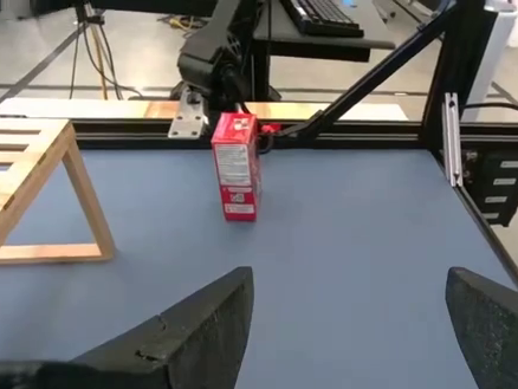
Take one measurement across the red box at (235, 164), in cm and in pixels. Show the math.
Actual size: about 13.6 cm
Edges: (233, 112), (239, 220)
Apparent size = sqrt((239 - 233)^2 + (220 - 112)^2) = 108 px
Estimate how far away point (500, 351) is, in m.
0.080
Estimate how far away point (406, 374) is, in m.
0.364
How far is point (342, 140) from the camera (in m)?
0.655
